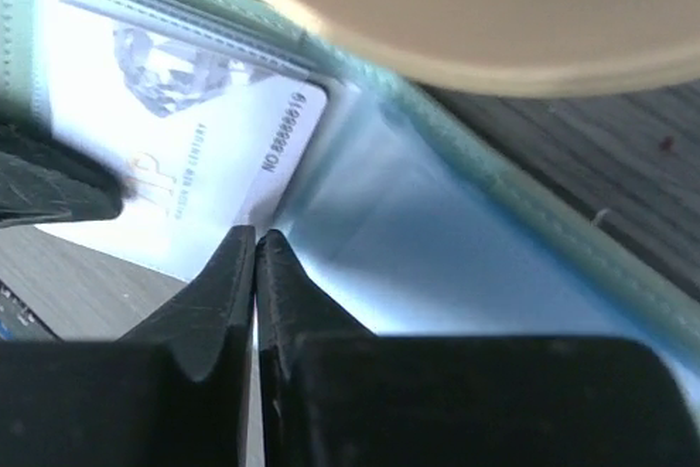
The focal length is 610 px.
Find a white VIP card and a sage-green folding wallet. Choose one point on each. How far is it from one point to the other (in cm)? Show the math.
White VIP card: at (187, 116), depth ≈ 12.8 cm
Sage-green folding wallet: at (437, 242), depth ≈ 12.2 cm
Difference in the image plane ≈ 5.7 cm
Depth difference = 12.8 − 12.2 = 0.6 cm
Total distance = √(difference in the image plane² + depth difference²) = √(5.7² + 0.6²) = 5.7 cm
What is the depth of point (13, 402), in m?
0.032
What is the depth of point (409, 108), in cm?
11.1
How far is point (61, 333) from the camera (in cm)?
32.4
